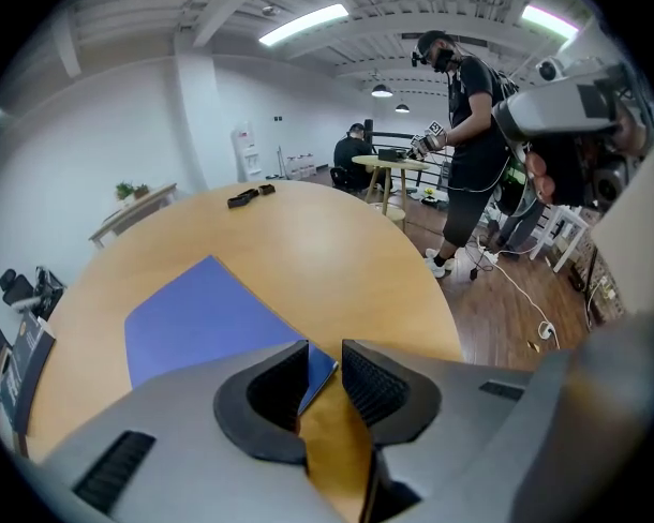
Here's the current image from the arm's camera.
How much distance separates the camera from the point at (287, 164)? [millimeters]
3202 mm
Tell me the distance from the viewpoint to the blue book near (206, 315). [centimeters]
13.0 cm
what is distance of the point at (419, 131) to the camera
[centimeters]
360.8 cm
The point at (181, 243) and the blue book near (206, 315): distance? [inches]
8.4 in
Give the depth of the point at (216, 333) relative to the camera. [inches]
4.6 in
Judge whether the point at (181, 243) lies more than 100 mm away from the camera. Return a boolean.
True
